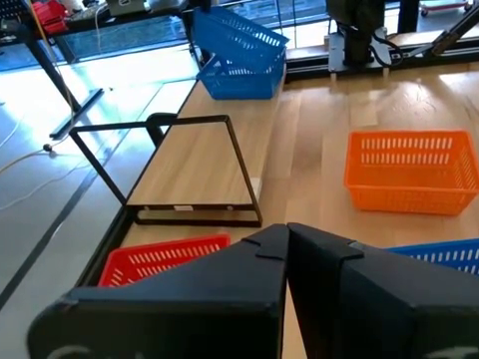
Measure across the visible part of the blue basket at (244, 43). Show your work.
Actual size ≈ 17.0 cm
Edges: (194, 20), (276, 57)
Apparent size = √((276 − 194)² + (57 − 20)²) = 90 px
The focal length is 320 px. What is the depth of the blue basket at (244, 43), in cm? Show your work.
Depth = focal length × actual size ÷ apparent size = 320 × 17.0 ÷ 90 = 60.4 cm
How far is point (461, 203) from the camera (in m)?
0.396
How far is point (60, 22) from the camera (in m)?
2.215
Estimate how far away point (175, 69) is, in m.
3.570
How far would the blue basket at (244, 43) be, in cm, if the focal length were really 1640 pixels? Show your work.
Depth = focal length × actual size ÷ apparent size = 1640 × 17.0 ÷ 90 = 309.8 cm
